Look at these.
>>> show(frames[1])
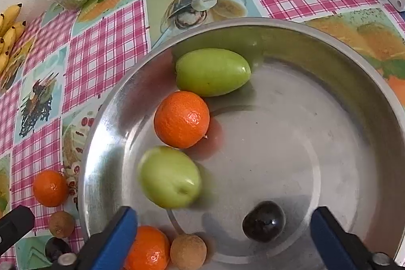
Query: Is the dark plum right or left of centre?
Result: right
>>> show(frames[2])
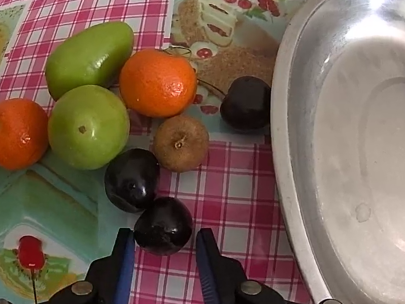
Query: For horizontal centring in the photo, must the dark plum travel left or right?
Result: right
